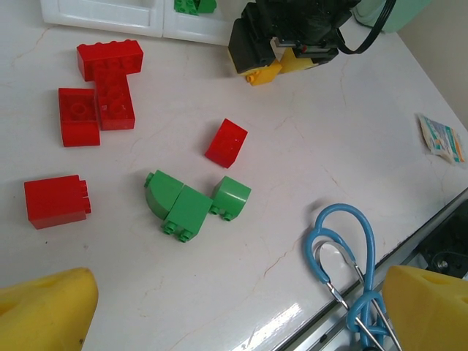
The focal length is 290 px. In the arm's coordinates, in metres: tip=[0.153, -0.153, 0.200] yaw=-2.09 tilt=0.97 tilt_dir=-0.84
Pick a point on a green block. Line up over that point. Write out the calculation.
Green block: at (231, 194)
Where the gripper would land: (151, 302)
Offset right in the image ≈ 0.063 m
Offset up in the image ≈ 0.101 m
Image right, in the arm's axes = (cos(yaw), sin(yaw)) = (cos(-2.09), sin(-2.09)) = (-0.496, -0.868)
Image up, in the arm's axes = (-sin(yaw), cos(yaw)) = (0.868, -0.496)
Move = offset right · image right + offset up · image up = 0.063 · (-0.496, -0.868) + 0.101 · (0.868, -0.496) = (0.056, -0.105) m
Target = tip + move = (0.153, -0.153) + (0.056, -0.105) = (0.209, -0.258) m
Length of the move = √(0.056² + (-0.105)²) = 0.119 m
Lined up to begin with (within 0.02 m)? 0.119 ≥ 0.02, so no
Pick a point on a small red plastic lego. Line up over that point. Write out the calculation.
Small red plastic lego: at (78, 118)
Where the gripper would land: (151, 302)
Offset right in the image ≈ -0.088 m
Offset up in the image ≈ 0.156 m
Image right, in the arm's axes = (cos(yaw), sin(yaw)) = (cos(-2.09), sin(-2.09)) = (-0.496, -0.868)
Image up, in the arm's axes = (-sin(yaw), cos(yaw)) = (0.868, -0.496)
Move = offset right · image right + offset up · image up = -0.088 · (-0.496, -0.868) + 0.156 · (0.868, -0.496) = (0.179, -0.001) m
Target = tip + move = (0.153, -0.153) + (0.179, -0.001) = (0.332, -0.154) m
Length of the move = √(0.179² + (-0.001)²) = 0.179 m
Lined up to begin with (within 0.02 m)? 0.179 ≥ 0.02, so no
